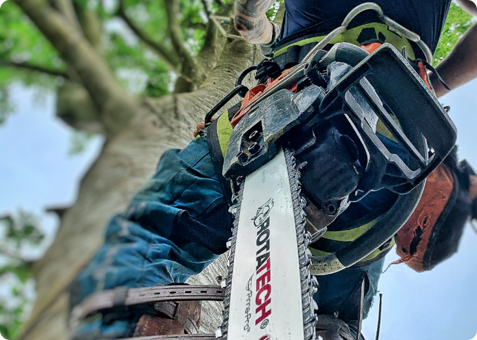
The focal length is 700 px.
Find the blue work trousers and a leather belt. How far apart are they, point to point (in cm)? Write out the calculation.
Blue work trousers: at (187, 243), depth ~ 131.8 cm
Leather belt: at (145, 298), depth ~ 111.9 cm
Difference across the image ~ 8.7 cm
Depth difference = 131.8 - 111.9 = 19.9 cm
Total distance = sqrt(difference across the image**2 + depth difference**2) = sqrt(8.7**2 + 19.9**2) = 21.7 cm
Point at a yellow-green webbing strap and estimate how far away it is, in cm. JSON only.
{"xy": [355, 35], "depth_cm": 145.0}
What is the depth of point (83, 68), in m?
0.899
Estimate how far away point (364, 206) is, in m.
1.432
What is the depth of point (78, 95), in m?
0.909
